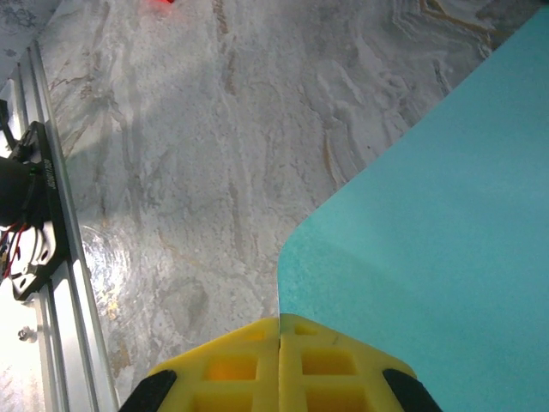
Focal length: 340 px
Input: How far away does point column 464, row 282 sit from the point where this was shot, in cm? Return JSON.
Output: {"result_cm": 11.1}
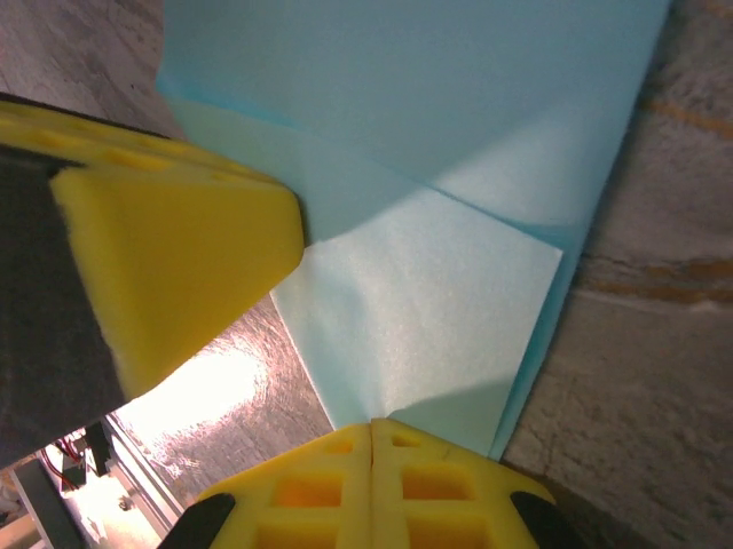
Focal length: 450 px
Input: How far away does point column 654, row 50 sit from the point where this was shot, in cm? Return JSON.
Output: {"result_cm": 4.4}
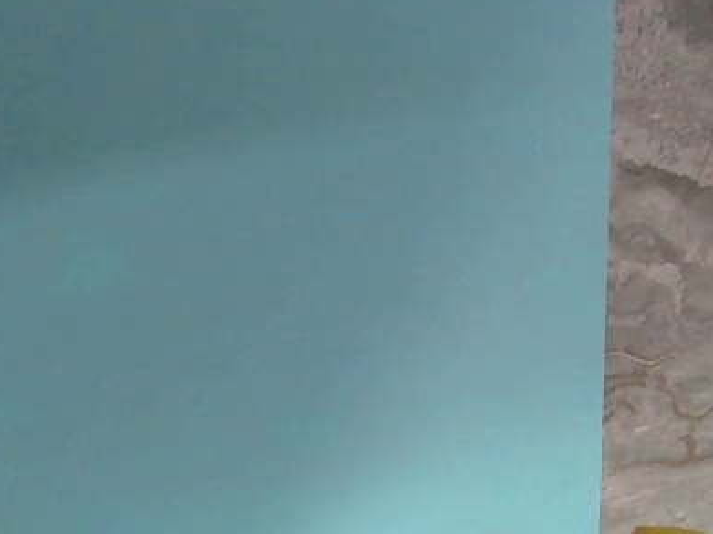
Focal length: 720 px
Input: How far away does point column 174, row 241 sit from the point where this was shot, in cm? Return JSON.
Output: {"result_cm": 16.7}
